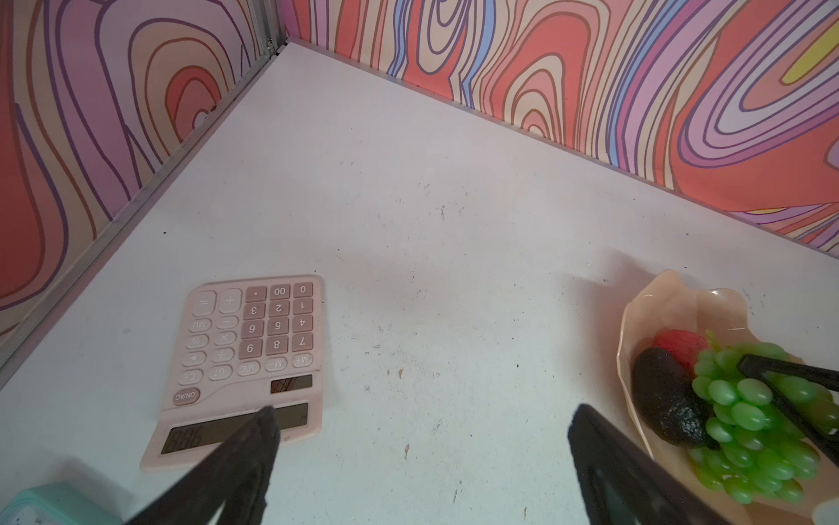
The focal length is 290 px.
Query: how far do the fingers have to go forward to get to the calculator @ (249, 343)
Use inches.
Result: Around 6 inches.
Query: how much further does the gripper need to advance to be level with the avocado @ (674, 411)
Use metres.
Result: Around 0.13 metres.
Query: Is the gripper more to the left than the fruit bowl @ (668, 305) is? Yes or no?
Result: Yes.
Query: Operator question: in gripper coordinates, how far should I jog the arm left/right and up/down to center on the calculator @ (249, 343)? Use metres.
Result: 0.15 metres to the left / 0.09 metres down.
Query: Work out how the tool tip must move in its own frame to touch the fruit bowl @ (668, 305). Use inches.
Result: 12 inches to the right / 5 inches down / 9 inches forward.
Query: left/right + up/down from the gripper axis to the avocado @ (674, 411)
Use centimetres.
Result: 25 centimetres to the right / 17 centimetres down.
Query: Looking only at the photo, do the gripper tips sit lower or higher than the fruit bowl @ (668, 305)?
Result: Lower.
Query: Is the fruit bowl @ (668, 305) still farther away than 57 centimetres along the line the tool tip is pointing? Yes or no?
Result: No.
